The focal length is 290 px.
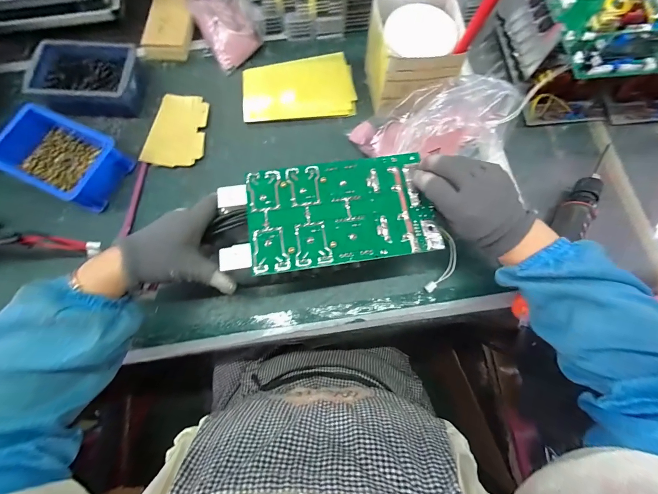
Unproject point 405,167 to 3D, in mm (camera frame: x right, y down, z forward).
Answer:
(91, -94, 350)

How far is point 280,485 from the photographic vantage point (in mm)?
217

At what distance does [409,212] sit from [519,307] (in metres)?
0.178

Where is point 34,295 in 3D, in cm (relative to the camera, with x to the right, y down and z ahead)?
(-26.2, 4.3, 26.2)

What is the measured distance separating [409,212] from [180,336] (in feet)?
1.069

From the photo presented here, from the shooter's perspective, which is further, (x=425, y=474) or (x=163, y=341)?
(x=163, y=341)

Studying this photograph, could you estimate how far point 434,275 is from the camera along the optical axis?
0.401 metres

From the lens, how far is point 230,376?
487 mm

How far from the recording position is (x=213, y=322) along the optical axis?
15.04 inches

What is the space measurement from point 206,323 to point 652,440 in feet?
1.401

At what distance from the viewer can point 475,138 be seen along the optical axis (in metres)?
0.423

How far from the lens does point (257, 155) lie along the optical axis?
1.500 ft

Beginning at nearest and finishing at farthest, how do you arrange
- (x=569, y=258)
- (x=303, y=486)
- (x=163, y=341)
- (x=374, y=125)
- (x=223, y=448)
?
(x=303, y=486) < (x=223, y=448) < (x=569, y=258) < (x=163, y=341) < (x=374, y=125)

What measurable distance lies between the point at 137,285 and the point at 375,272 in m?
0.285

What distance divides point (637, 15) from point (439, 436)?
1.876ft

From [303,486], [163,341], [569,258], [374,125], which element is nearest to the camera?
[303,486]

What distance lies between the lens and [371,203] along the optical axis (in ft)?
1.107

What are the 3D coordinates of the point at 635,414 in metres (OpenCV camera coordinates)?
(0.237, 0.130, 0.228)

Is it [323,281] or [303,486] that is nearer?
[303,486]

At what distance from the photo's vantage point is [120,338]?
11.26 inches

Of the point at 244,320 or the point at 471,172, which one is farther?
the point at 244,320

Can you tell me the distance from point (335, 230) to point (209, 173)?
24.3 cm

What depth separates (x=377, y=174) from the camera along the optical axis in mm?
347
